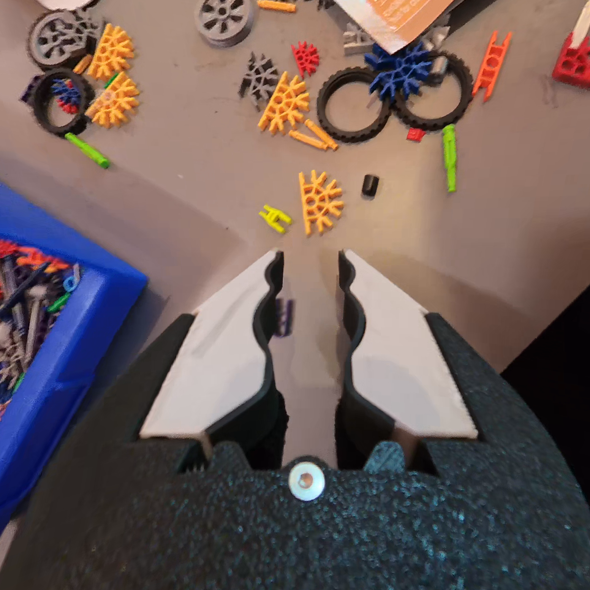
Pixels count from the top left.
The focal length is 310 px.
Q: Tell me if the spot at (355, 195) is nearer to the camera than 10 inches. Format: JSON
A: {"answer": true}
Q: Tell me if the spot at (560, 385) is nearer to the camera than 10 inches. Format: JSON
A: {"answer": true}
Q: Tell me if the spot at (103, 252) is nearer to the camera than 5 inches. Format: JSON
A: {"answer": false}
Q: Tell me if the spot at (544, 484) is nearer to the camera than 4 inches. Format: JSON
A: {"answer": true}
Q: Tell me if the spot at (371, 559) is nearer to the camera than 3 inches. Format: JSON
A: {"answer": true}
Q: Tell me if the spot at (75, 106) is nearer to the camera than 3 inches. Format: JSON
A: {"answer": false}
